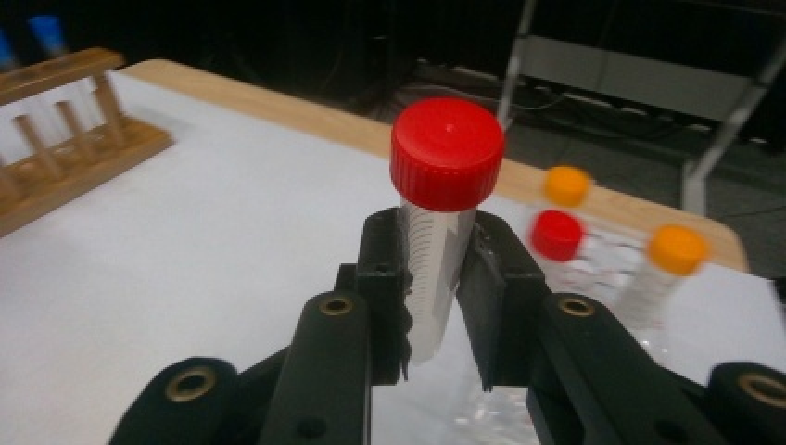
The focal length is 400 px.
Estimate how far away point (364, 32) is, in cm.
153.0
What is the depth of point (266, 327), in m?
0.262
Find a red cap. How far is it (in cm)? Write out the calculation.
Pixel: (449, 139)
Edge pixels: (447, 99), (447, 210)
Size in the image = 210 - 99 = 111 px
Real size ≈ 1.8 cm
Distance = focal length × real size / size in the image = 400 × 1.8 / 111 = 6.5 cm
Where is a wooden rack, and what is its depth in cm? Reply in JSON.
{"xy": [47, 178], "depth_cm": 33.9}
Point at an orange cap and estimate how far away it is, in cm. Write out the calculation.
Pixel: (566, 188)
Edge pixels: (545, 179), (586, 192)
Size in the image = √((586 - 545)² + (192 - 179)²) = 43 px
Real size ≈ 1.9 cm
Distance = focal length × real size / size in the image = 400 × 1.9 / 43 = 17.7 cm
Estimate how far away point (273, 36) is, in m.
1.461
